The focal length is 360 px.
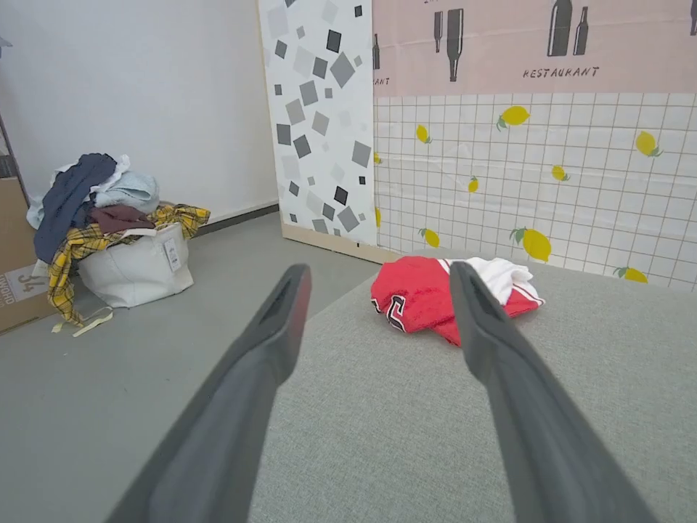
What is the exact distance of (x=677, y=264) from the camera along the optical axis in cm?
82.6

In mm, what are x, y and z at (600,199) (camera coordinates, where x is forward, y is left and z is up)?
(883, -662, 163)

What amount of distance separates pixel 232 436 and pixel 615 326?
44.8 cm

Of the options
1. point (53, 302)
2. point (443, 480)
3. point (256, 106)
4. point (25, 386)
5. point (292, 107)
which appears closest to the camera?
point (443, 480)

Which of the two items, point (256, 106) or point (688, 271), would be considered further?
point (256, 106)

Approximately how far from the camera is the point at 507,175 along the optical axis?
100.7 centimetres

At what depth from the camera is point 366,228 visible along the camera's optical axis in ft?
4.669

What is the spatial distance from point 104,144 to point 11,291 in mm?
649

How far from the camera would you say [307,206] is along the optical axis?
5.219ft

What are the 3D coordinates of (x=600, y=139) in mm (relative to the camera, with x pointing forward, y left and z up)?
(834, -631, 307)

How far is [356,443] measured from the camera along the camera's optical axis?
29.4 centimetres

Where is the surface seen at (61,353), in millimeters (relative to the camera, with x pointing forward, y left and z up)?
(1117, 887, -284)

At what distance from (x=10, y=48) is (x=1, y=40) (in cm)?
3.4

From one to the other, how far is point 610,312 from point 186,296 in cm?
134.9

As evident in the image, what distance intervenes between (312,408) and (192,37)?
6.047 ft

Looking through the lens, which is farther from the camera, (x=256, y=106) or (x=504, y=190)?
(x=256, y=106)

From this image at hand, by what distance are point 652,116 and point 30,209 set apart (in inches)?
70.97

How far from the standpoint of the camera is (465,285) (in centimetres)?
9.7

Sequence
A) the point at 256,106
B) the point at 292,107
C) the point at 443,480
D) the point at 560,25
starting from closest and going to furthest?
the point at 443,480
the point at 560,25
the point at 292,107
the point at 256,106

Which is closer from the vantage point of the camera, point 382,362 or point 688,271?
point 382,362

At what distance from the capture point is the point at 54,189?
1.134 metres

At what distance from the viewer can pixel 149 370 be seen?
1014 millimetres

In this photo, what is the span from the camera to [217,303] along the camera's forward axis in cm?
130.8
